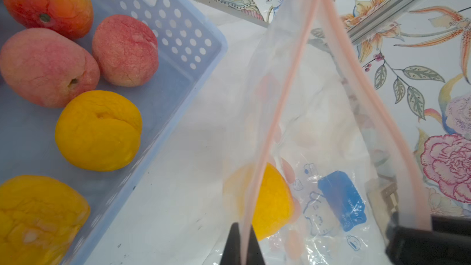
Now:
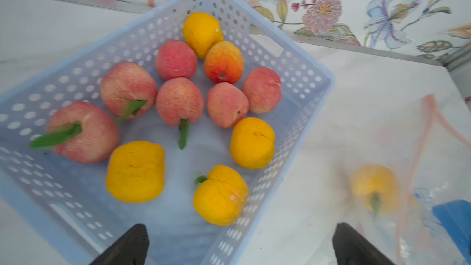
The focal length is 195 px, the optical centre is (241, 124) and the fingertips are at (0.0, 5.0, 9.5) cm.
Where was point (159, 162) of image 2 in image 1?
out of view
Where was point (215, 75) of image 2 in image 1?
[28, 15]
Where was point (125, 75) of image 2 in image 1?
out of view
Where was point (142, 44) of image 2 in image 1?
out of view
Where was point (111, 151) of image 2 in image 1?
out of view
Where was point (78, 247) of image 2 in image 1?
out of view
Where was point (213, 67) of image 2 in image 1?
out of view
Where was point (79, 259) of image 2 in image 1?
out of view
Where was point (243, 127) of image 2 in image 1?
[78, 105]
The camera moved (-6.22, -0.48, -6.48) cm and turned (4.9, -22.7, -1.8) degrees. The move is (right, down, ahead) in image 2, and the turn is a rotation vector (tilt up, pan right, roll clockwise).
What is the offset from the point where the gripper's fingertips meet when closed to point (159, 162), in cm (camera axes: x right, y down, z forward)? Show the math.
In image 1: out of view, so can't triangulate
Depth ≈ 21.4 cm
Right of the camera ≈ -9.0 cm
Down from the camera ≈ 3.8 cm
Offset = (right, down, depth) - fingertips = (-9.0, 3.8, 21.4) - (0.0, 5.0, 9.5) = (-9.0, -1.2, 11.9) cm
Would closing now pinch that exact spot? no
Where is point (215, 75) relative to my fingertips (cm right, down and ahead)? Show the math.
In image 1: (28, 15)
Lens distortion: small
Without the rotation = (28, 15) rotated by (-4.9, 22.7, 1.8) degrees = (157, 56)
Shift in x = 157 - 215 = -58 px
Pixels from centre = 157 - 241 = -84 px
Depth = (focal length * move right - pixels from centre * move ahead) / shift = (195 * (-6.22) - (-84) * (-6.48)) / (-58) = (-1212.9 - 544.32) / (-58) = -1757.22 / (-58) = 30.3 cm
Right of the camera ≈ -4.0 cm
Down from the camera ≈ -7.2 cm
Offset = (right, down, depth) - fingertips = (-4.0, -7.2, 30.3) - (0.0, 5.0, 9.5) = (-4.0, -12.2, 20.8) cm
Would closing now pinch that exact spot? no
